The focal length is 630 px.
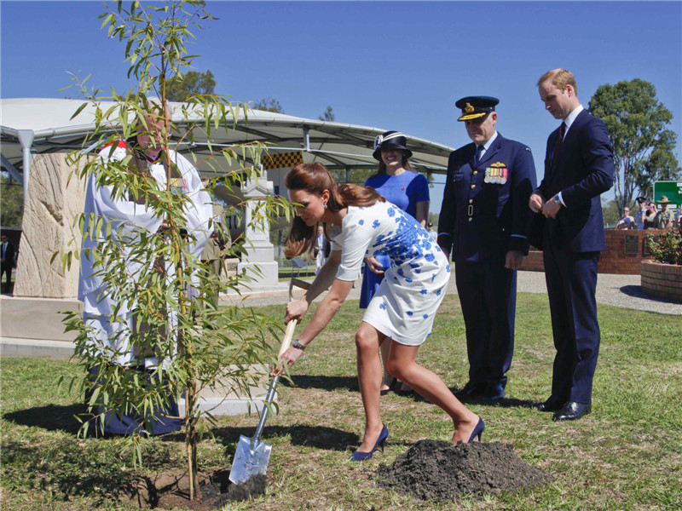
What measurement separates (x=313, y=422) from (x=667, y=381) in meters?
2.74

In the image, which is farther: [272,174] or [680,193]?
[272,174]

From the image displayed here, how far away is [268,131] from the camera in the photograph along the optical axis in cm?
2358

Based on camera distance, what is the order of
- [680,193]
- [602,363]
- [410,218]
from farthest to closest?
[680,193] > [602,363] > [410,218]

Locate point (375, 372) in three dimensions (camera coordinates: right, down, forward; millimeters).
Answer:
(185, 628, 3383)

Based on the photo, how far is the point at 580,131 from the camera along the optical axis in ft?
13.1

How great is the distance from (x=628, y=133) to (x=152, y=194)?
53115mm

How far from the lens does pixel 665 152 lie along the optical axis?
5006 centimetres

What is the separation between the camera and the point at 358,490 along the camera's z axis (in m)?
2.99

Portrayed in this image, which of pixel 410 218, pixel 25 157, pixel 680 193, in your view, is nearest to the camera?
pixel 410 218

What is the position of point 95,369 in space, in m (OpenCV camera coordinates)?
(-1.51, 0.70, 3.90)

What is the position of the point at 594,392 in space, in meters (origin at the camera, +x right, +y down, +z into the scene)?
(1.83, 0.99, 4.56)

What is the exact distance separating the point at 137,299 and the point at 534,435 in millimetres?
2396

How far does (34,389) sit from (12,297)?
2362mm

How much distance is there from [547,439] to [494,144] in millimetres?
2104

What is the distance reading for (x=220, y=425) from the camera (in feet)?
13.6

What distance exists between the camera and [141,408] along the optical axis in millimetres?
3426

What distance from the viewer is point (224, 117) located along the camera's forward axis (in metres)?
2.66

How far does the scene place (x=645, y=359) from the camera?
5672 millimetres

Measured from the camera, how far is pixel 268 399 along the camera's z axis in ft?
9.69

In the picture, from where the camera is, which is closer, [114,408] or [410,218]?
[114,408]

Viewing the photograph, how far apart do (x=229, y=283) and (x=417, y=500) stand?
1.29 m
